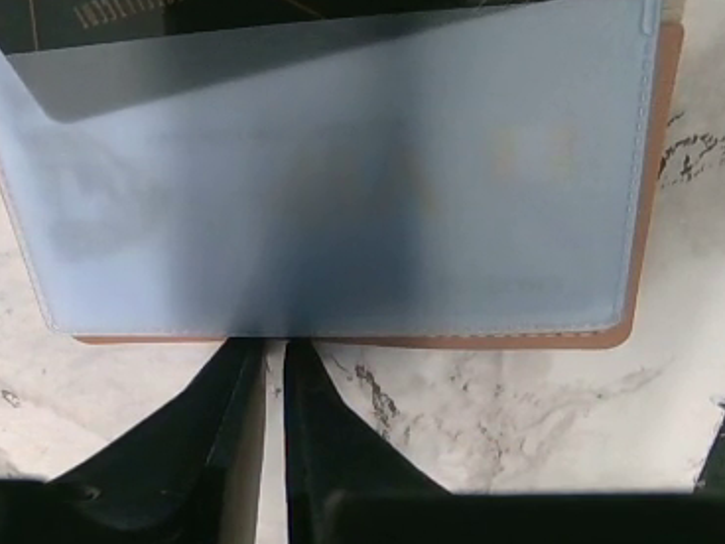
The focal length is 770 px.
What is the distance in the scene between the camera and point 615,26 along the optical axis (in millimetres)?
97

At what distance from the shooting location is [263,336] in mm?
130

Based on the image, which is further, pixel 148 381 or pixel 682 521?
pixel 148 381

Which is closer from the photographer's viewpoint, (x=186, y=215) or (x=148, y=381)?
(x=186, y=215)

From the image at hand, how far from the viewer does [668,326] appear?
5.60 inches

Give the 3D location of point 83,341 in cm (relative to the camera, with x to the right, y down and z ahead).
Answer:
(-5.6, 1.4, 15.2)

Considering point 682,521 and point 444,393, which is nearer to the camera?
point 682,521

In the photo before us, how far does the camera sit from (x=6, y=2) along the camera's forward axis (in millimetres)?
97

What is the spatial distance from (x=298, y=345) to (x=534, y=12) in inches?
2.63

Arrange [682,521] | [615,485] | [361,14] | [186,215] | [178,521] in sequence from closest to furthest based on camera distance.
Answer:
1. [682,521]
2. [178,521]
3. [361,14]
4. [186,215]
5. [615,485]

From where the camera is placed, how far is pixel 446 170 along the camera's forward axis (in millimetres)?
109

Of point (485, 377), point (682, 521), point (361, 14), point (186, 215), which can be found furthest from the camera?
point (485, 377)

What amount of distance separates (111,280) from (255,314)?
0.081 ft

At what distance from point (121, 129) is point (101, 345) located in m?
0.061

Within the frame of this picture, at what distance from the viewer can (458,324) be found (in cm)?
12.4

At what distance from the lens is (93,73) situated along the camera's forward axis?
0.338ft

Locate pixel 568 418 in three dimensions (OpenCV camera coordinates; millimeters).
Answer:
(41, 30, 161)

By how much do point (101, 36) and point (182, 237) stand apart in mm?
33

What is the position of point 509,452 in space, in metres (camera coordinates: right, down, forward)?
(0.031, 0.039, 0.169)

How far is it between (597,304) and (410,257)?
29 millimetres

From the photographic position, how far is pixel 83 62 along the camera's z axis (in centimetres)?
10.2

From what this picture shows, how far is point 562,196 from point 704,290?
42 mm

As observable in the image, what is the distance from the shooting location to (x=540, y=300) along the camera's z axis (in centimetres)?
12.0
